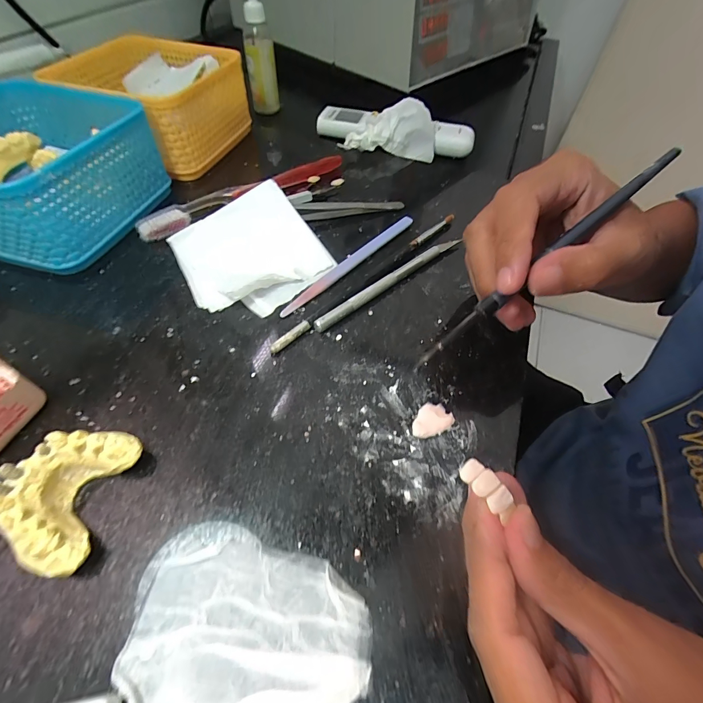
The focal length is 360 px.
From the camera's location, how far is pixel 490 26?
1.633 ft

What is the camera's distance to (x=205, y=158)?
0.321 metres

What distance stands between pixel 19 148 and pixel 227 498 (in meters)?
0.308

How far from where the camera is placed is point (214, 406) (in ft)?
0.628

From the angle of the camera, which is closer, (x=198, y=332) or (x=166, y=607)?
(x=166, y=607)

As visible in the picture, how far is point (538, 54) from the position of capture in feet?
2.221

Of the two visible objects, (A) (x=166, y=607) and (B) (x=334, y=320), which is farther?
(B) (x=334, y=320)

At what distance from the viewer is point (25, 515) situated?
0.455ft

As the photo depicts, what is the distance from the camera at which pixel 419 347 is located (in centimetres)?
22.0

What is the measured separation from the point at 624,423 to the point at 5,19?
74.1cm

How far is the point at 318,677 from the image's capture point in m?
0.128

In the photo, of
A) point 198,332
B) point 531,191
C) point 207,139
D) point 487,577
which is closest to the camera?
point 487,577

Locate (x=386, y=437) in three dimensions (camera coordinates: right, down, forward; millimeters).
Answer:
(18, 44, 185)

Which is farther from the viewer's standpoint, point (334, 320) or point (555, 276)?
point (334, 320)

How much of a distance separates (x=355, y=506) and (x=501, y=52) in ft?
2.239

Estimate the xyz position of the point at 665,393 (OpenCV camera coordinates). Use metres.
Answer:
(0.238, 0.032, 0.271)

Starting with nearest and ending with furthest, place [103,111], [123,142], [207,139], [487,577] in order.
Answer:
[487,577]
[123,142]
[103,111]
[207,139]

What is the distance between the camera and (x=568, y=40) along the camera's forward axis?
714 millimetres

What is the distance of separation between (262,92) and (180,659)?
0.515 metres

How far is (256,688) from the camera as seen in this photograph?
0.414 ft

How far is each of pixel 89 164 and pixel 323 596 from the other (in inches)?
11.21

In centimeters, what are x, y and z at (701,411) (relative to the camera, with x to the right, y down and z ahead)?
(23.3, 4.0, 23.7)

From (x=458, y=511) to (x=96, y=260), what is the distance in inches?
11.03
